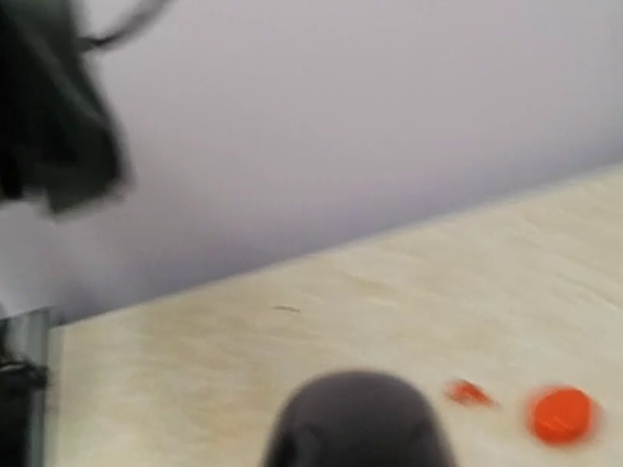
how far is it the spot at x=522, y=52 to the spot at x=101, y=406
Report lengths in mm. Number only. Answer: 574
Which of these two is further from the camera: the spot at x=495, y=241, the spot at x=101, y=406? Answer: spot at x=495, y=241
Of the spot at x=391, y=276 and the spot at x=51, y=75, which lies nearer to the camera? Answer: spot at x=51, y=75
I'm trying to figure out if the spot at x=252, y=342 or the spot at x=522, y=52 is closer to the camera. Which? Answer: spot at x=252, y=342
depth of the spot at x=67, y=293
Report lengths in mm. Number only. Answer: 817
